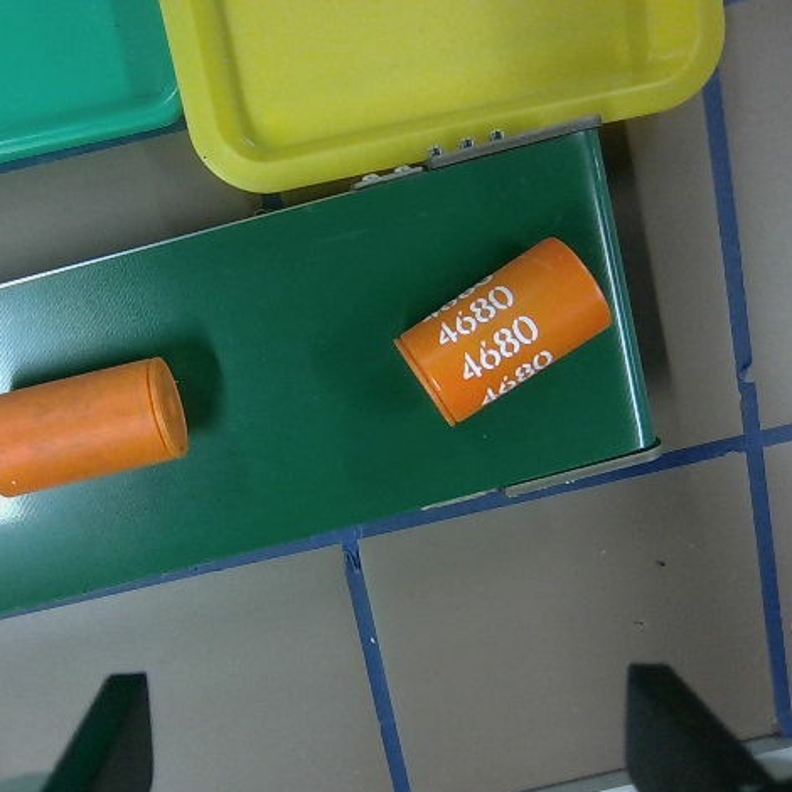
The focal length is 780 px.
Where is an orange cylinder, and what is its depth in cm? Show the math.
Position in the image: (113, 420)
Opposite edges: (66, 379), (90, 478)
Apparent span = √((90 - 66)² + (478 - 379)²) = 102 px
True span ≈ 4.5 cm
Distance from the camera = focal length × true span / apparent span = 780 × 4.5 / 102 = 34.4 cm
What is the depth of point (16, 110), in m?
0.402
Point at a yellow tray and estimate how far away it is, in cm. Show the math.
Position in the image: (305, 91)
Opposite edges: (182, 96), (690, 96)
Apparent span = 690 - 182 = 508 px
True span ≈ 24.7 cm
Distance from the camera = focal length × true span / apparent span = 780 × 24.7 / 508 = 37.9 cm
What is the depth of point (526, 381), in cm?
36.8
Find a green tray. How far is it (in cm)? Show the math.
Position in the image: (275, 312)
Opposite edges: (151, 247), (230, 555)
Apparent span = √((230 - 151)² + (555 - 247)²) = 318 px
True span ≈ 14.9 cm
Distance from the camera = focal length × true span / apparent span = 780 × 14.9 / 318 = 36.5 cm
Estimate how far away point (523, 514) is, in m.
0.455
